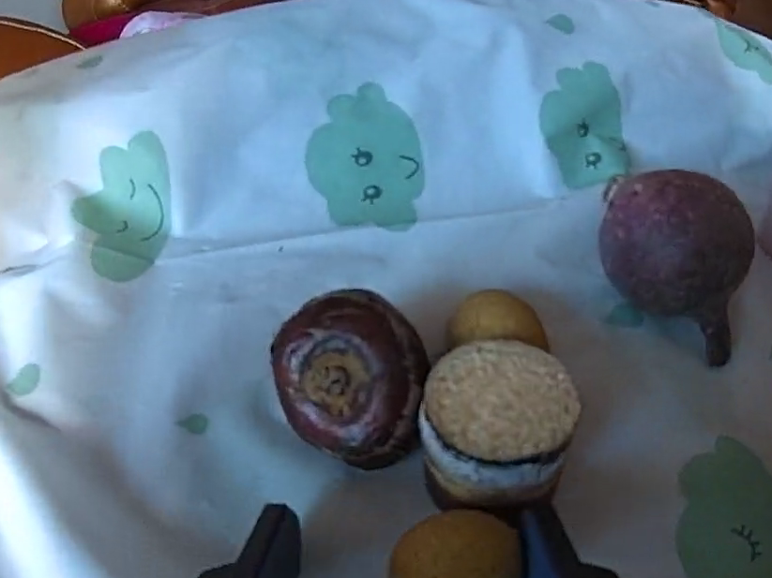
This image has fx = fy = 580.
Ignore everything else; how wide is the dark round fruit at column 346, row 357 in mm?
The physical width of the dark round fruit at column 346, row 357 comes out to 36 millimeters.
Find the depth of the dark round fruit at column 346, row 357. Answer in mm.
The dark round fruit at column 346, row 357 appears at a camera distance of 131 millimeters.
